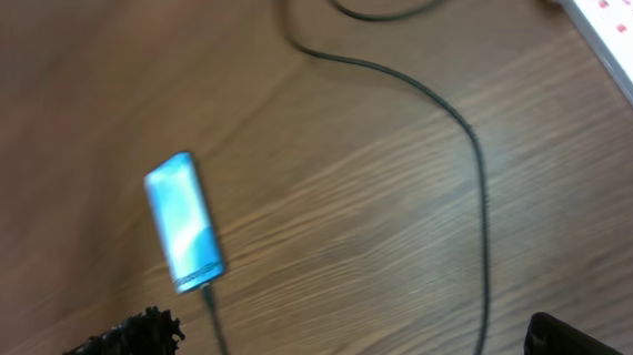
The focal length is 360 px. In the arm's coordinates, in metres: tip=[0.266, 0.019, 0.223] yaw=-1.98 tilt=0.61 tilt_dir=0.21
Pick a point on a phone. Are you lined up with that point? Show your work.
Phone: at (189, 240)
Going straight down, the gripper lands at: (455, 254)
Error right in the image ≈ -0.302 m
Error up in the image ≈ 0.004 m
Image right, in the arm's axes = (cos(yaw), sin(yaw)) = (cos(-1.98), sin(-1.98)) = (-0.398, -0.917)
Image up, in the arm's axes = (-sin(yaw), cos(yaw)) = (0.917, -0.398)
Move = error right · image right + error up · image up = -0.302 · (-0.398, -0.917) + 0.004 · (0.917, -0.398) = (0.124, 0.275) m
New position = tip + move = (0.266, 0.019) + (0.124, 0.275) = (0.390, 0.294) m
Distance to move = √(0.124² + 0.275²) = 0.302 m
Lined up (within 0.02 m)? 0.302 ≥ 0.02, so no
